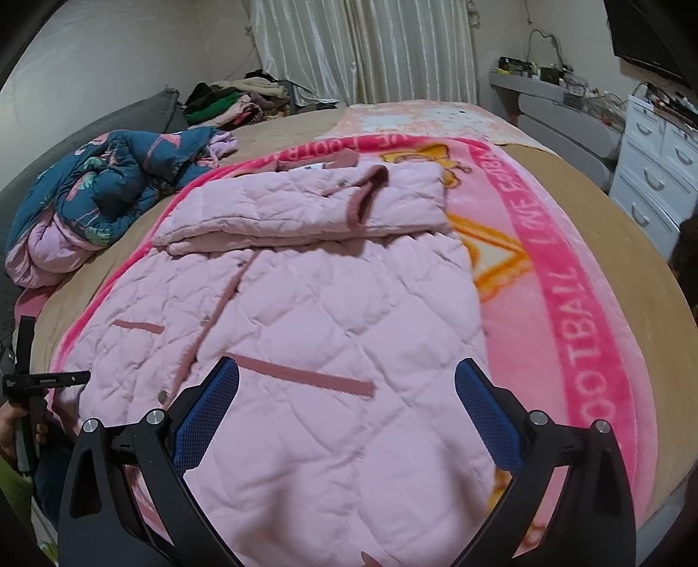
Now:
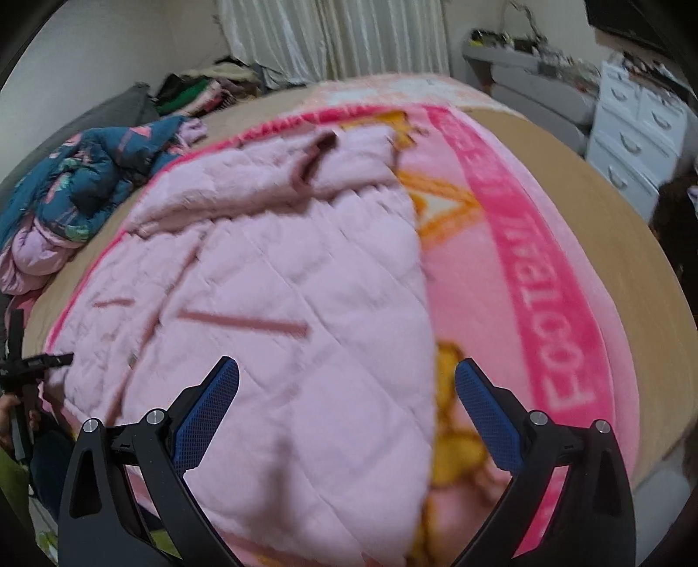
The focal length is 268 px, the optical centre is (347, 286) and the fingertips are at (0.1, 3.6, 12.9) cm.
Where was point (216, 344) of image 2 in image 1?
[268, 396]
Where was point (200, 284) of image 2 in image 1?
[244, 322]
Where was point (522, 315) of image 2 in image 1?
[568, 373]
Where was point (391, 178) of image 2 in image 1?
[447, 225]
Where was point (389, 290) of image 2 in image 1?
[457, 351]
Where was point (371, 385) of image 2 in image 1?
[440, 448]
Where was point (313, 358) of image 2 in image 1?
[382, 420]
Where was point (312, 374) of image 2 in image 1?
[378, 434]
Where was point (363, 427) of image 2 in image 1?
[431, 488]
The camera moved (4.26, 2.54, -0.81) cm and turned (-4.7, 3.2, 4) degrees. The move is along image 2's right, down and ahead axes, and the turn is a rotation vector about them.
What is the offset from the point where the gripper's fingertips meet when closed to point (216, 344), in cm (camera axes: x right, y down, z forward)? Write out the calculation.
In image 1: (268, 396)
Lens distortion: too large to triangulate
Depth by eye ~ 19.7 cm
Right of the camera ~ -10.7 cm
Down from the camera ~ 4.8 cm
Offset = (right, down, depth) - fingertips = (-10.7, 4.8, 19.7) - (0.1, 3.6, 12.9) = (-10.8, 1.2, 6.8) cm
Between the fingers? no
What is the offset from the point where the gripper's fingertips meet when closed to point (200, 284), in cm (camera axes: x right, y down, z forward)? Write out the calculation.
In image 1: (244, 322)
Lens distortion: too large to triangulate
Depth by eye ~ 25.9 cm
Right of the camera ~ -15.9 cm
Down from the camera ~ -0.3 cm
Offset = (right, down, depth) - fingertips = (-15.9, -0.3, 25.9) - (0.1, 3.6, 12.9) = (-16.0, -3.9, 13.0) cm
Between the fingers? no
